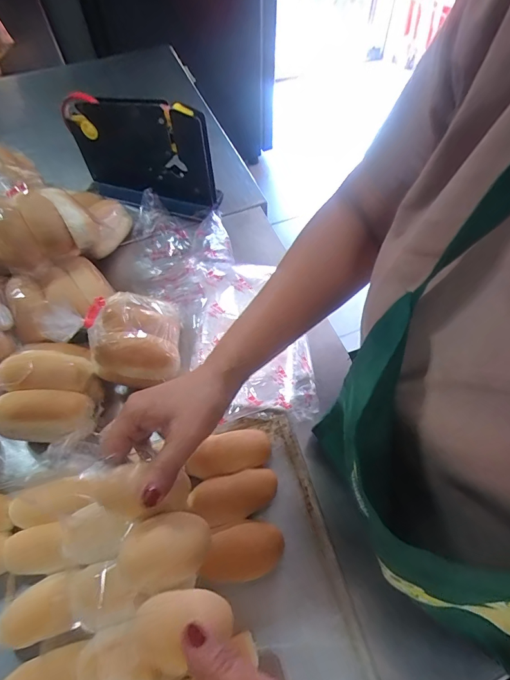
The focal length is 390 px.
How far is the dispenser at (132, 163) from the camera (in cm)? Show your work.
Edges: (65, 124), (206, 124)
True size ≈ 20.8 cm
Apparent size = 206 - 65 = 141 px
Depth = focal length * true size / apparent size = 390 * 20.8 / 141 = 57.5 cm
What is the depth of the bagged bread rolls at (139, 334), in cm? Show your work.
Edges: (132, 293), (132, 388)
True size ≈ 10.7 cm
Apparent size = 388 - 293 = 95 px
Depth = focal length * true size / apparent size = 390 * 10.7 / 95 = 43.9 cm
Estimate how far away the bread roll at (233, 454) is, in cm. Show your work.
Edges: (185, 466), (271, 447)
True size ≈ 9.0 cm
Apparent size = sqrt((271 - 185)^2 + (466 - 447)^2) = 88 px
Depth = focal length * true size / apparent size = 390 * 9.0 / 88 = 39.9 cm
